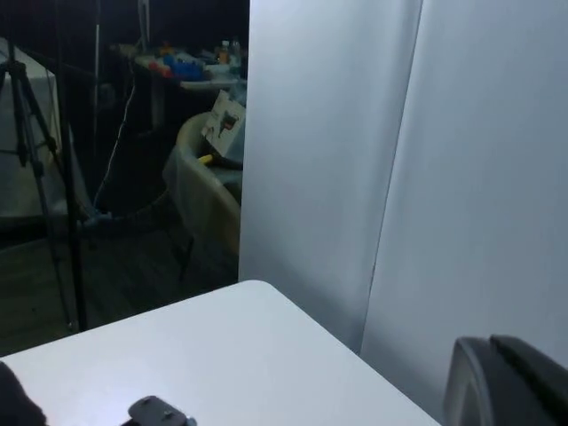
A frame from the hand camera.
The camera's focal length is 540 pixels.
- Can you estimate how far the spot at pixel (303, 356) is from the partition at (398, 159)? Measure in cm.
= 33.5
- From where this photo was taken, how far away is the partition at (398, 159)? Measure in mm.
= 803
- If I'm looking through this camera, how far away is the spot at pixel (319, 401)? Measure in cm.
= 76.3
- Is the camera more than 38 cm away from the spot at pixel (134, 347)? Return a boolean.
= true
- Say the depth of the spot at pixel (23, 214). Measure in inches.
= 103.1
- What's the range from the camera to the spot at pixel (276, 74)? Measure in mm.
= 1031
